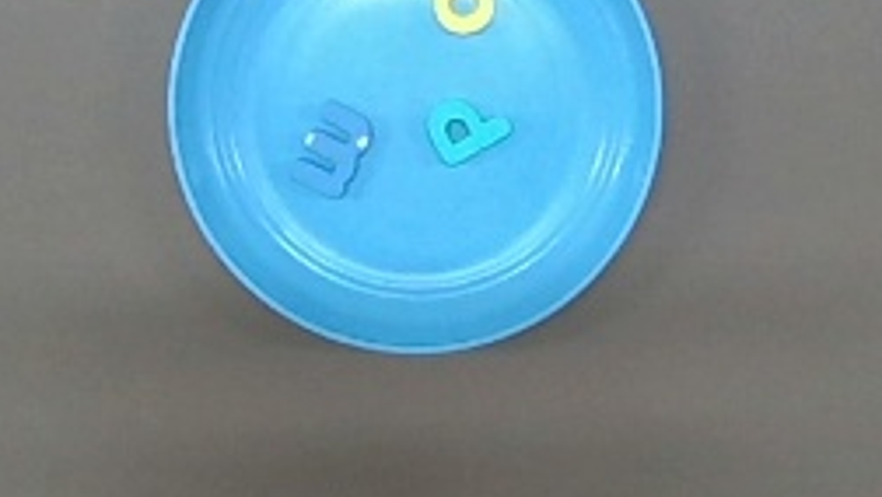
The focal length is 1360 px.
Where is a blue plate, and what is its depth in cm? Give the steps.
Position in the image: (418, 82)
Opposite edges: (173, 108), (659, 108)
Apparent size = 659 - 173 = 486 px
Physical size ≈ 19.4 cm
Depth = focal length · physical size / apparent size = 1360 · 19.4 / 486 = 54.3 cm
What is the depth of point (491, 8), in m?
0.553
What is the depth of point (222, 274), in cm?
57.3
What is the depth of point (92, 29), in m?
0.562
